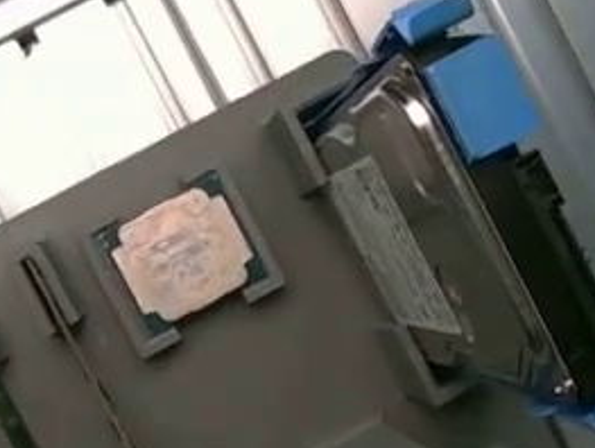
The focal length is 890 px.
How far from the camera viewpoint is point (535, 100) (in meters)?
0.40

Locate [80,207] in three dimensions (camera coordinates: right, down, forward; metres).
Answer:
(-0.088, -0.007, 0.357)

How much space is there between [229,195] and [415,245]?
0.322ft

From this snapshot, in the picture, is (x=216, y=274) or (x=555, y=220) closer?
(x=555, y=220)

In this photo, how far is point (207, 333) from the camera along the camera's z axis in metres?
0.36

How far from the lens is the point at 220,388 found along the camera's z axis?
35.9cm

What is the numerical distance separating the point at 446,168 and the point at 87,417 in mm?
194

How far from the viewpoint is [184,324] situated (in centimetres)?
35.8

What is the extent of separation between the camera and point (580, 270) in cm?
23.1

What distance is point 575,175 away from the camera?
1.308ft

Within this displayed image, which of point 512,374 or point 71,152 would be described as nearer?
point 512,374

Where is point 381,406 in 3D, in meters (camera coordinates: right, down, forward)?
(0.034, 0.075, 0.370)

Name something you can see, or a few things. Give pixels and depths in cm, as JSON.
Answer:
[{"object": "processor", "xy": [188, 254], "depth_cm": 34.8}]

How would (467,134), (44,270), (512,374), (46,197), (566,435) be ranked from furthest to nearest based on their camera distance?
1. (566,435)
2. (46,197)
3. (44,270)
4. (512,374)
5. (467,134)

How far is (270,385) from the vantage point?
362mm

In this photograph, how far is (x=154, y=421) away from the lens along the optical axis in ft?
1.16

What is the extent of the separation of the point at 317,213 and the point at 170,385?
9.2 centimetres

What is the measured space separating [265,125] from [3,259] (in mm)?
120
